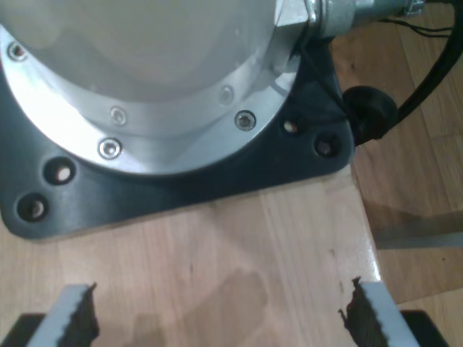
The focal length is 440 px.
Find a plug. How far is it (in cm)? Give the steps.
Position in the image: (372, 108)
Edge pixels: (364, 86), (379, 137)
Apparent size = √((379 − 364)² + (137 − 86)²) = 53 px
True size ≈ 2.4 cm
Distance = focal length × true size ÷ apparent size = 440 × 2.4 ÷ 53 = 19.9 cm
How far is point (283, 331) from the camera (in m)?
0.181
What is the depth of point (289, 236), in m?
0.187
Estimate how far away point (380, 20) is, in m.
0.158
